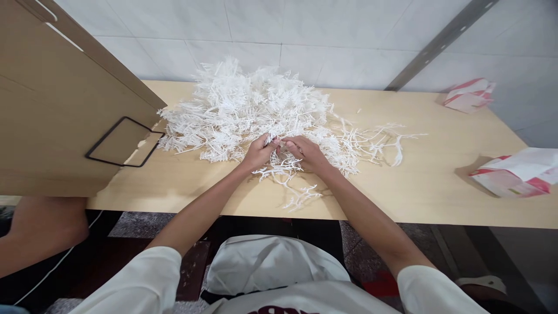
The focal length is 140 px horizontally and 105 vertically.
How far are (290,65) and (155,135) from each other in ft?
1.818

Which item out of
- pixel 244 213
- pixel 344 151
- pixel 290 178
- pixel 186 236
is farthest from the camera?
pixel 344 151

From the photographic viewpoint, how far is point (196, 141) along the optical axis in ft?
1.210

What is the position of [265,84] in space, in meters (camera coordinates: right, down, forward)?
(-0.020, -0.266, 0.382)

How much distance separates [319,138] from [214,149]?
284 millimetres

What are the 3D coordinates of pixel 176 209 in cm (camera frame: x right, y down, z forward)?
(-22.7, 16.3, 32.5)

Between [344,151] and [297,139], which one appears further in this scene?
[344,151]

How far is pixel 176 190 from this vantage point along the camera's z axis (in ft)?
1.120

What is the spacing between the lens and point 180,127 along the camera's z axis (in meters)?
0.358

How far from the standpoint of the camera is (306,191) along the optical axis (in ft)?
0.979

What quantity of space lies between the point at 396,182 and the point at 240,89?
19.86 inches

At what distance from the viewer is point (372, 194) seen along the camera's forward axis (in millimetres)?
339

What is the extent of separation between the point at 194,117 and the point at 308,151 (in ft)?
0.978

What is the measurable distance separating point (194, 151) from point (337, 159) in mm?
405

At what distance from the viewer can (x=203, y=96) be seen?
353mm

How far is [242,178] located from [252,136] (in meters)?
0.176

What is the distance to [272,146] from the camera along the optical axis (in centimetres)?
32.4

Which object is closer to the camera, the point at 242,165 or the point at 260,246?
the point at 242,165

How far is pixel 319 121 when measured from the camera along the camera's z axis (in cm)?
43.3

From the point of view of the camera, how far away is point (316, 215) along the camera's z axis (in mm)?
319

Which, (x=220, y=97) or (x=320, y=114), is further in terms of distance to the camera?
(x=320, y=114)

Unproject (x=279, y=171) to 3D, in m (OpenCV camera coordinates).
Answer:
(0.017, 0.044, 0.333)

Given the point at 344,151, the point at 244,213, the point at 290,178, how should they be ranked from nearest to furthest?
1. the point at 244,213
2. the point at 290,178
3. the point at 344,151
